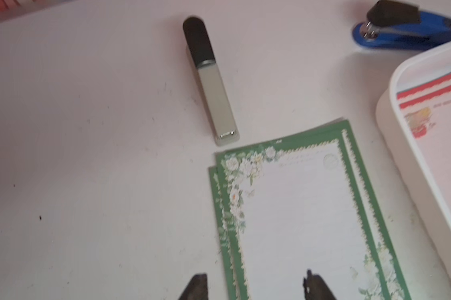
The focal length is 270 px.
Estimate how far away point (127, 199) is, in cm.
32.6
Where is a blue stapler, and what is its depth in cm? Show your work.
Position in the image: (398, 27)
Edge pixels: (408, 49), (410, 4)
Size in pixels = √((410 − 408)² + (49 − 4)²) = 45 px
Real size ≈ 6.2 cm
Depth = focal length × real size ÷ size in pixels = 270 × 6.2 ÷ 45 = 37.2 cm
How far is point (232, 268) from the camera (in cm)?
31.0
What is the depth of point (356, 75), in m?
0.389
